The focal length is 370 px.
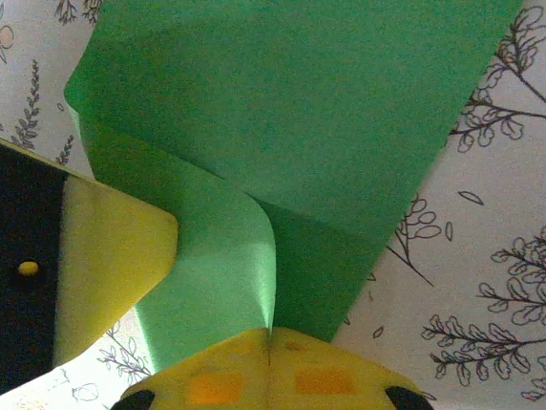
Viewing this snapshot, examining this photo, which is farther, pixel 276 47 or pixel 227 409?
pixel 276 47

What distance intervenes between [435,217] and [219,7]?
0.233 feet

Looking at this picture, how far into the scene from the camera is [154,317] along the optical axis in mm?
106

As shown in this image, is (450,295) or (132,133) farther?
(132,133)

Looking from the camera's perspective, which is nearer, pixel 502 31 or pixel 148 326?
pixel 502 31

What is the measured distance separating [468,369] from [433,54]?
0.216 ft

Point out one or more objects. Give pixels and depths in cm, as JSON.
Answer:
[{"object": "paper", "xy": [320, 99], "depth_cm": 8.4}]

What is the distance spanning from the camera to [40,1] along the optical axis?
4.44 inches

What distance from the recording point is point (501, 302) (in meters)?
0.076

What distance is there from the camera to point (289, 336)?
8.3 cm

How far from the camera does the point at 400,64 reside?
78mm

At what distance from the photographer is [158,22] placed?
97 millimetres

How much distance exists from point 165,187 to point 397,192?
5.9cm

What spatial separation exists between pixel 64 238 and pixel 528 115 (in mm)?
89

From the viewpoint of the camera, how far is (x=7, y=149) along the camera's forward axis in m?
0.059

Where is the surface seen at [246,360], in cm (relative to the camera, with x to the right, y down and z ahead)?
(-0.5, 3.1, 7.3)

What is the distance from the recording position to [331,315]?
88 millimetres

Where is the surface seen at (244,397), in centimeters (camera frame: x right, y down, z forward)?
(-0.5, 3.2, 6.1)
